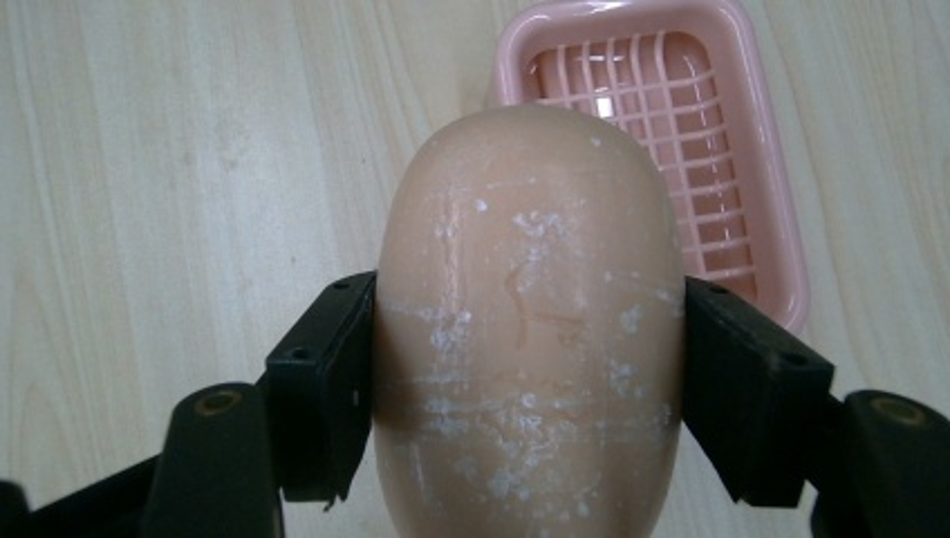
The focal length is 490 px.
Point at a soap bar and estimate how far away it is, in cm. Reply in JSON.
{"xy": [529, 330], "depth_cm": 6.9}
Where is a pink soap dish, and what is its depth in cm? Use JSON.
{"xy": [641, 61], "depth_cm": 16.7}
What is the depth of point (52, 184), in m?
0.185
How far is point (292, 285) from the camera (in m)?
0.181
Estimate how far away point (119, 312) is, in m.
0.181
